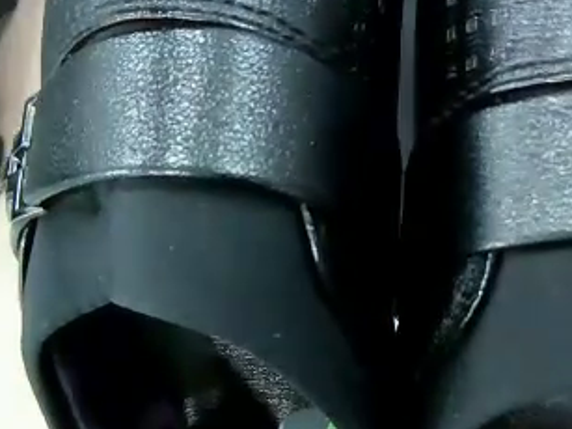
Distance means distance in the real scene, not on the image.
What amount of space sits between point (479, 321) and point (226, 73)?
1.91 inches

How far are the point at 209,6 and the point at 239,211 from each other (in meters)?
0.03

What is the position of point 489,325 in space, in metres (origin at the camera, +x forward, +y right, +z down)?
(0.087, 0.027, 0.015)

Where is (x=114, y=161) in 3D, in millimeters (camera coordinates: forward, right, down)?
(92, -24, -7)

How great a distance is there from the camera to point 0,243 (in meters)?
0.40

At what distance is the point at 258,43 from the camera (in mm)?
94

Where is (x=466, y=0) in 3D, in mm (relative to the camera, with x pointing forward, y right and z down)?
(99, 28, -33)

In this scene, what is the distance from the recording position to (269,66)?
0.306 feet

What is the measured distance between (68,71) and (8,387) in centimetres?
36.4

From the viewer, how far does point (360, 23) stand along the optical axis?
103mm

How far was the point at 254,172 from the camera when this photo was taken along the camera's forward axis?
3.55 inches

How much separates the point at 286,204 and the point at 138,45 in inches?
1.22

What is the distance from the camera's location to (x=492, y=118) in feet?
0.30

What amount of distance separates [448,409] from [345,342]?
1.7 centimetres

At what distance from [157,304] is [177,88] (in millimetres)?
29

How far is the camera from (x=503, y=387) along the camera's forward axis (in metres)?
0.08

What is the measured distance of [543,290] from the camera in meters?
0.08

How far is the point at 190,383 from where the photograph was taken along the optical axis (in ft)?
0.43
